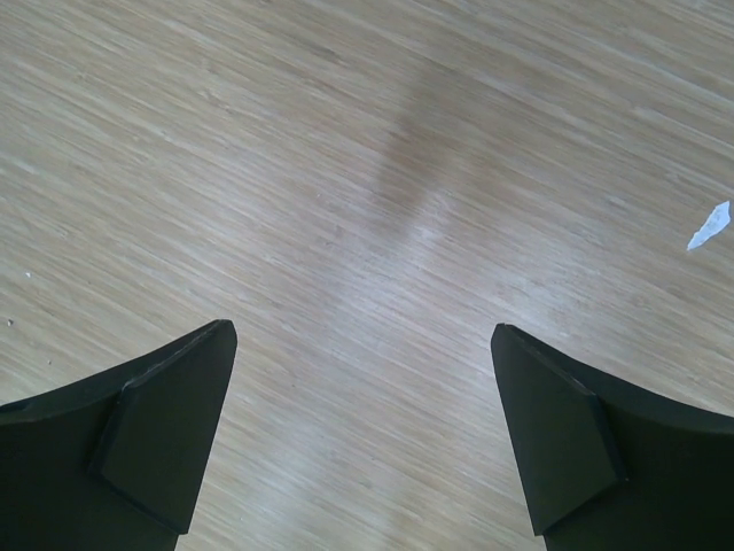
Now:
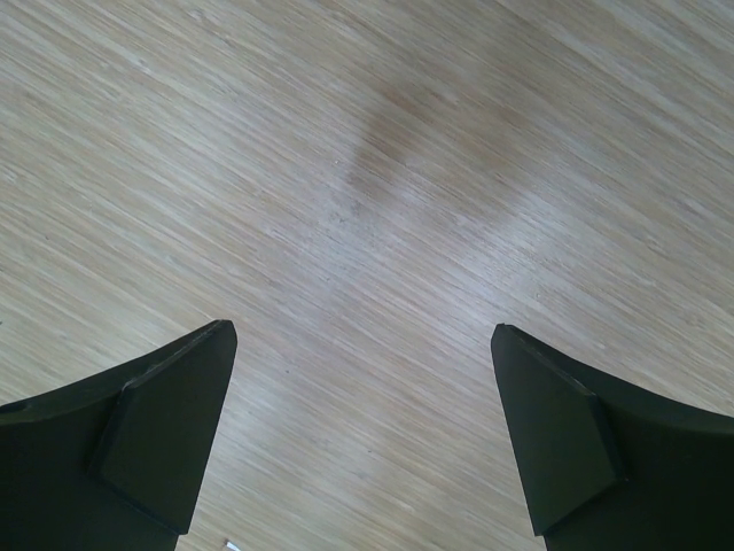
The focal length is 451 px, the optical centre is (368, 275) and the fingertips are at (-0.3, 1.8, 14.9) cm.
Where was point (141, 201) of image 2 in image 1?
[164, 243]
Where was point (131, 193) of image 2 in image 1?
[156, 237]
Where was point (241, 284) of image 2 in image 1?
[248, 307]
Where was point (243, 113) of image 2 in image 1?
[242, 163]
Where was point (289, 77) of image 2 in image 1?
[277, 132]
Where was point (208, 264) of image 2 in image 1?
[220, 292]
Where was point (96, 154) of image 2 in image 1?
[129, 208]
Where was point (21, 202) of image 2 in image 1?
[70, 254]
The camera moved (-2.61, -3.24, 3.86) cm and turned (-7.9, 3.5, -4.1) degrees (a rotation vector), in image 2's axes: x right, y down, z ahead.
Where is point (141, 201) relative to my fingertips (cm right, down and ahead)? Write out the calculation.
In image 1: (164, 243)
Lens distortion: small
With the camera's turn undone = (164, 243) rotated by (7.9, -3.5, 4.1) degrees = (130, 161)
Disparity in y = 161 − 201 = -40 px
Pixels from centre = 161 − 275 = -114 px
Depth = (focal length × move down − pixels from centre × move ahead) ÷ disparity = (451 × (-3.24) − (-114) × 3.86) ÷ (-40) = (-1461.24 − (-440.04)) ÷ (-40) = -1021.2 ÷ (-40) = 25.5 cm
Right of the camera ≈ -13.0 cm
Down from the camera ≈ -4.2 cm
Offset = (right, down, depth) − fingertips = (-13.0, -4.2, 25.5) − (-0.3, 1.8, 14.9) = (-12.7, -6.0, 10.6) cm
Would the fingertips close on that exact spot? no
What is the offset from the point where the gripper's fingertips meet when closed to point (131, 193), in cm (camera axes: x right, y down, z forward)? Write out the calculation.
In image 1: (156, 237)
Lens distortion: small
With the camera's turn undone = (156, 237) rotated by (7.9, -3.5, 4.1) degrees = (121, 154)
Disparity in y = 154 − 193 = -39 px
Pixels from centre = 154 − 275 = -121 px
Depth = (focal length × move down − pixels from centre × move ahead) ÷ disparity = (451 × (-3.24) − (-121) × 3.86) ÷ (-39) = (-1461.24 − (-467.06)) ÷ (-39) = -994.18 ÷ (-39) = 25.5 cm
Right of the camera ≈ -13.6 cm
Down from the camera ≈ -4.7 cm
Offset = (right, down, depth) − fingertips = (-13.6, -4.7, 25.5) − (-0.3, 1.8, 14.9) = (-13.3, -6.5, 10.6) cm
Would the fingertips close on that exact spot? no
